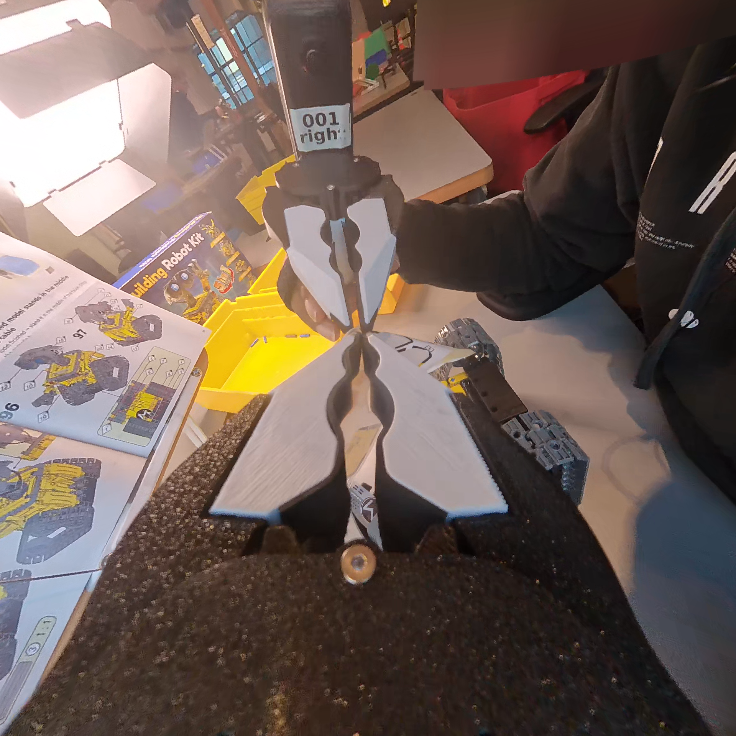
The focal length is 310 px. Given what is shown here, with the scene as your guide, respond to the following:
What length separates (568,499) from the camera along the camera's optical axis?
0.067 m

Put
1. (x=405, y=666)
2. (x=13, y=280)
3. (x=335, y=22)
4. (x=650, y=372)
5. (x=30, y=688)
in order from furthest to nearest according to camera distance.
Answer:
1. (x=13, y=280)
2. (x=650, y=372)
3. (x=30, y=688)
4. (x=335, y=22)
5. (x=405, y=666)

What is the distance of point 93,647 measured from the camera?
1.80 inches

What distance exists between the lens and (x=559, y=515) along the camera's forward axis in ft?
0.209

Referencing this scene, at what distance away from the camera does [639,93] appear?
0.228m

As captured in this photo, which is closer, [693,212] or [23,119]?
[693,212]

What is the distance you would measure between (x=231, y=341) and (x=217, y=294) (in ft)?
0.410

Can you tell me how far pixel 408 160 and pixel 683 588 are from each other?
94.5 cm

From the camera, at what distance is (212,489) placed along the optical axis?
6.8 cm

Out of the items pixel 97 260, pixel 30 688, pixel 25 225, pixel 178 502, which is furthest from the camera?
pixel 97 260

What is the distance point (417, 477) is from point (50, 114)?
666 millimetres

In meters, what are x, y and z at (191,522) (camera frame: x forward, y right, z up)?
(0.062, -0.035, -0.031)

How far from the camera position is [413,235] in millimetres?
332

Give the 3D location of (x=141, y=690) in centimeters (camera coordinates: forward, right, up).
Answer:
(3.9, -2.9, -4.1)

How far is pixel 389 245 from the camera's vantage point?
17.4 centimetres

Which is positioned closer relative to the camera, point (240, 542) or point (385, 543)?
point (240, 542)

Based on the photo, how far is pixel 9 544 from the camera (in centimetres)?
20.4

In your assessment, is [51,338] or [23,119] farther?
[23,119]

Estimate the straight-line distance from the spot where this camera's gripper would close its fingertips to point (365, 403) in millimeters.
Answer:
295

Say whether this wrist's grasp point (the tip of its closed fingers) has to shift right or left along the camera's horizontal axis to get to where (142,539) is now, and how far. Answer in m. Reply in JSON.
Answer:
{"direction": "left", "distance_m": 0.043}

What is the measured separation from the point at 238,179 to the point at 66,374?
1.088 meters

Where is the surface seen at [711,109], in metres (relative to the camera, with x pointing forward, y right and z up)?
(0.189, 0.210, 0.158)

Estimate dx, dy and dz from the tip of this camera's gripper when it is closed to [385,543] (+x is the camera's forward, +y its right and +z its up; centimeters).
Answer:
(8.8, 1.4, -15.1)

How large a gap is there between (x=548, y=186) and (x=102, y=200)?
0.713 m

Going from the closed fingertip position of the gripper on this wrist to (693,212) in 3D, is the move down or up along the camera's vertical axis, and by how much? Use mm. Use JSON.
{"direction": "up", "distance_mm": 92}

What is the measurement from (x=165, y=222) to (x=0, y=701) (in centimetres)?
67.7

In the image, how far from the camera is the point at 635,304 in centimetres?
36.9
